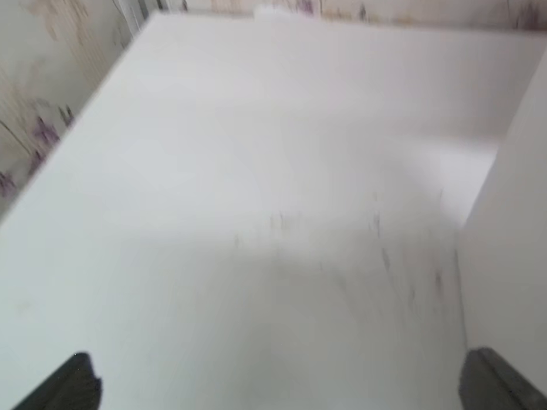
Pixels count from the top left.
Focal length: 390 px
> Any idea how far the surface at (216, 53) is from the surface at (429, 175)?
Just about 231 millimeters.
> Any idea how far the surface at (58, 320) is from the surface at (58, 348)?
Just about 16 millimeters.
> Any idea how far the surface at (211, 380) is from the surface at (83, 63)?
Just about 328 millimeters.
